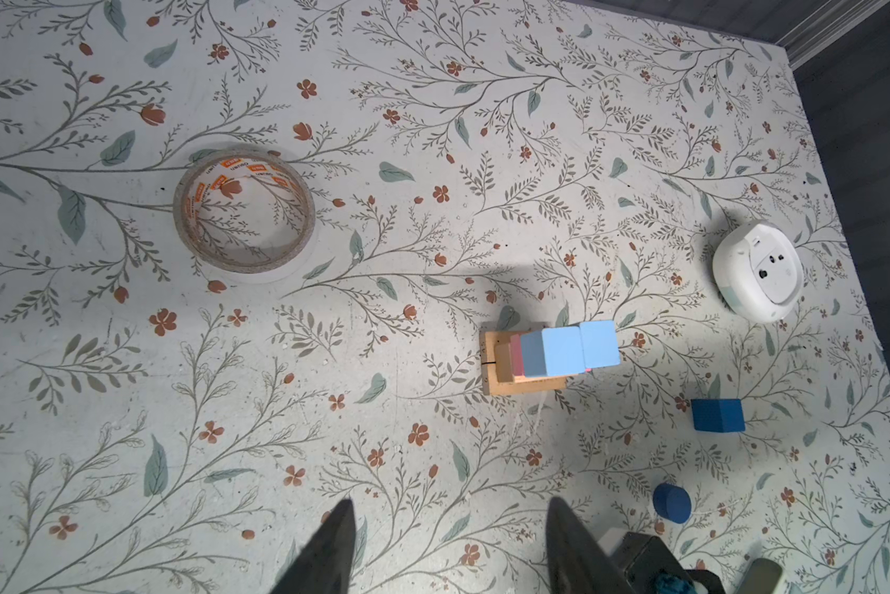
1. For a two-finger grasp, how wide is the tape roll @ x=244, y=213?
Roughly 89 millimeters.
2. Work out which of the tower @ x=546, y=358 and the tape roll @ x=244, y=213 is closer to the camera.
The tower is closer.
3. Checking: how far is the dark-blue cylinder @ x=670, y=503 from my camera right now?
The dark-blue cylinder @ x=670, y=503 sits about 326 millimeters away.
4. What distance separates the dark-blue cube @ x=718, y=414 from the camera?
The depth is 346 millimeters.
